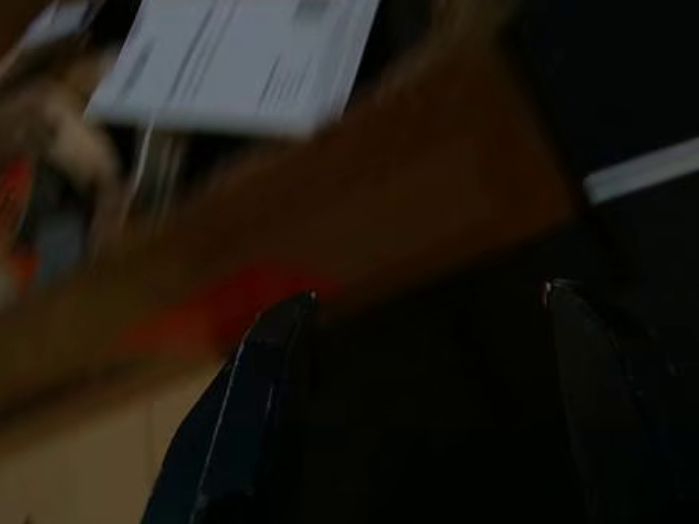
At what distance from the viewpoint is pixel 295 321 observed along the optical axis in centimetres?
9.2

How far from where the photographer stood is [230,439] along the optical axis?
73 millimetres

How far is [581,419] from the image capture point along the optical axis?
89 millimetres

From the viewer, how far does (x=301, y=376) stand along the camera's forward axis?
0.088 m

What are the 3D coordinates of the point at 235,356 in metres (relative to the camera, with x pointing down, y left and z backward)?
(0.012, 0.015, -0.084)

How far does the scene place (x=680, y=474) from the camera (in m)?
0.066

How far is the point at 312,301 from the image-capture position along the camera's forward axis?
3.97 inches

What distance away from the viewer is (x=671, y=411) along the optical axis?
71 millimetres

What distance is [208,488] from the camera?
68mm

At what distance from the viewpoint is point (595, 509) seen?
82 mm

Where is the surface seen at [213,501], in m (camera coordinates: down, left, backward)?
(0.024, 0.014, -0.067)
